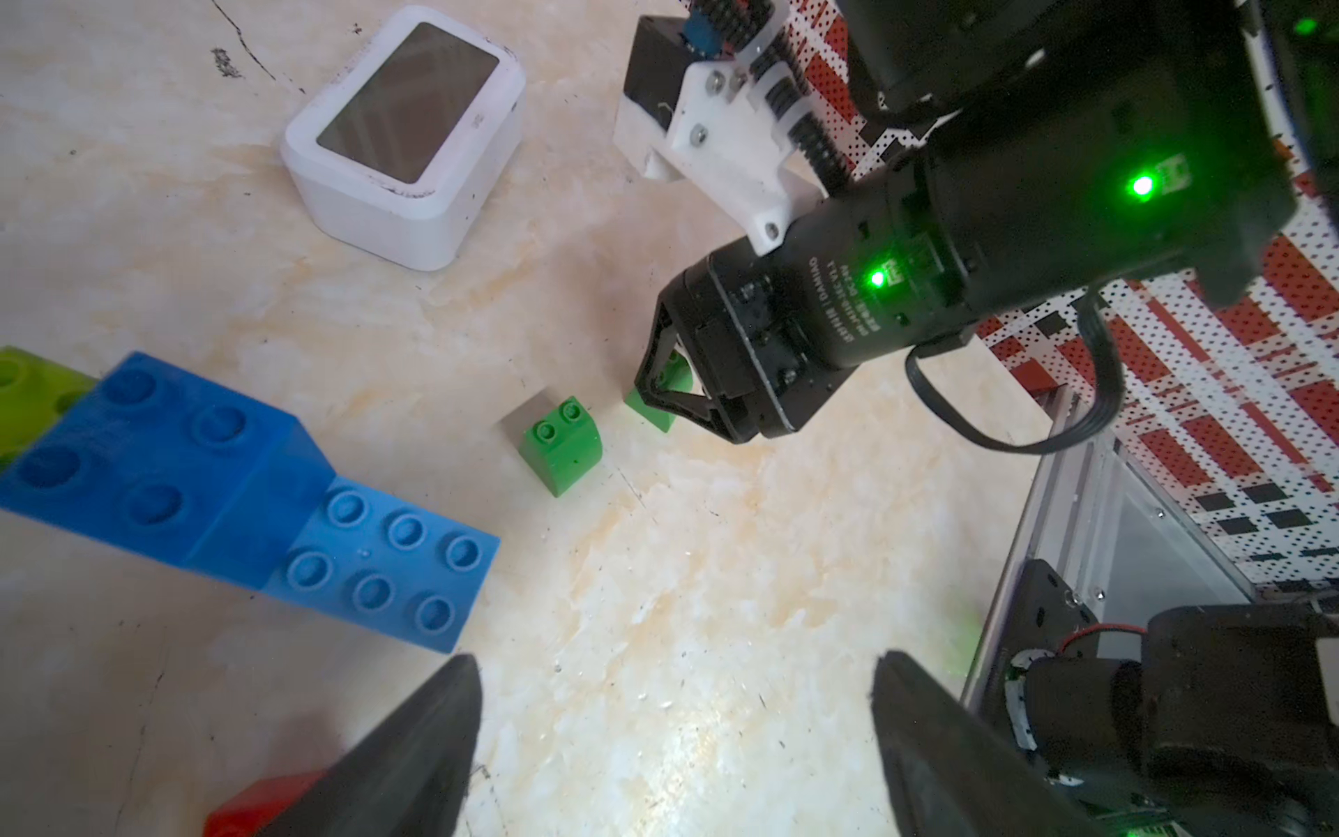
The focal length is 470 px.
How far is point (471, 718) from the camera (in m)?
0.093
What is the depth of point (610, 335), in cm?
29.4
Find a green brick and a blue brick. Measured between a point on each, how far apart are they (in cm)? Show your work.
Green brick: at (560, 448), depth: about 22.8 cm
Blue brick: at (169, 469), depth: about 8.8 cm
Difference across the image: about 4.0 cm
Depth difference = 22.8 - 8.8 = 14.0 cm
Distance = sqrt(difference across the image^2 + depth difference^2) = sqrt(4.0^2 + 14.0^2) = 14.6 cm
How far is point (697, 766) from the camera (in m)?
0.227
